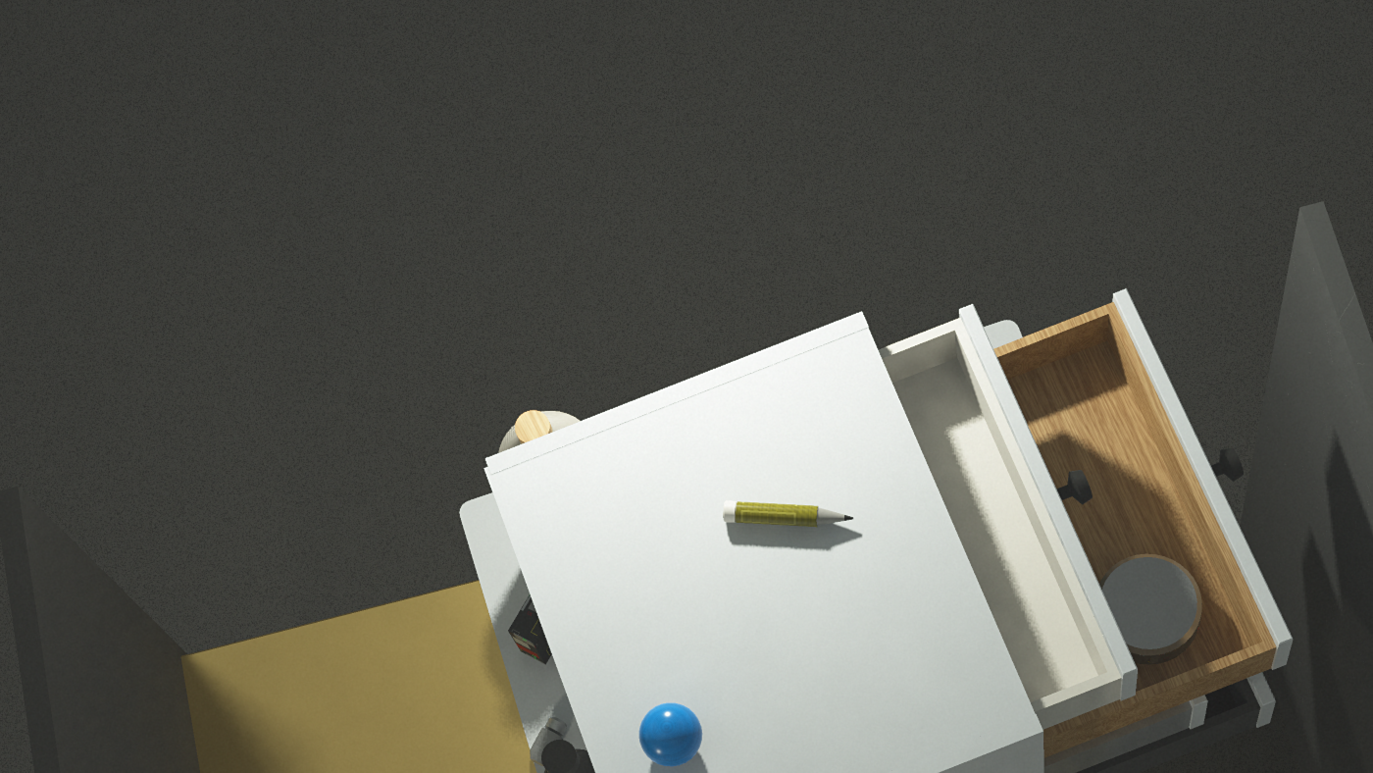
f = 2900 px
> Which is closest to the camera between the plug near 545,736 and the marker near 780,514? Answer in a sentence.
The marker is closest.
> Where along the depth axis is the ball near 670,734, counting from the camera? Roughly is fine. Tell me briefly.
Around 2.1 metres.
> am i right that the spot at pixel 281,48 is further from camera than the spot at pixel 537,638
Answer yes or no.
Yes
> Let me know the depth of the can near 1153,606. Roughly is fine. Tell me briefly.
2.3 metres or so.
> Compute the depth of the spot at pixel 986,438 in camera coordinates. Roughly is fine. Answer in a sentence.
That's 2.3 metres.
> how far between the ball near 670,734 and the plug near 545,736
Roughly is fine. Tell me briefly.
~0.5 metres
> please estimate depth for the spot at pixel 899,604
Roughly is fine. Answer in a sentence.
It's roughly 2.2 metres from the lens.
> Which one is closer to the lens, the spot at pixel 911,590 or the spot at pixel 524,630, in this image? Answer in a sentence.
The spot at pixel 911,590 sits closer.
